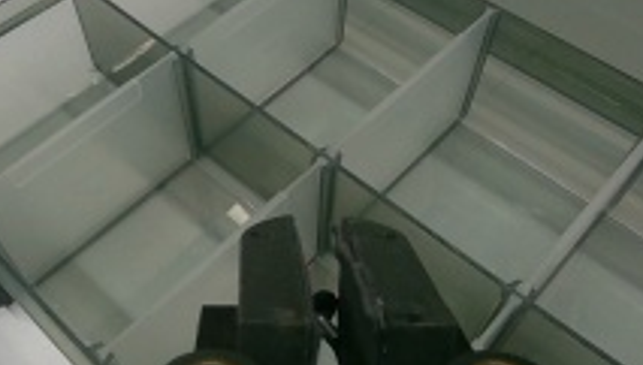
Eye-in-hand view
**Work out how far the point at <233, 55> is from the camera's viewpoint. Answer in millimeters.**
178 mm.

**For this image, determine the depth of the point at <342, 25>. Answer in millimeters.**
Somewhere near 215 mm.

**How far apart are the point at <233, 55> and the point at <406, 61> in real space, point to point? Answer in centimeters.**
Approximately 6.4 cm.

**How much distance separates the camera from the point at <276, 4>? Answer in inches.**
7.1 in or so.

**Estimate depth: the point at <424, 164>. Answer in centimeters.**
That's 19.4 cm.

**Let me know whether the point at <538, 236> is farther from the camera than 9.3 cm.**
Yes

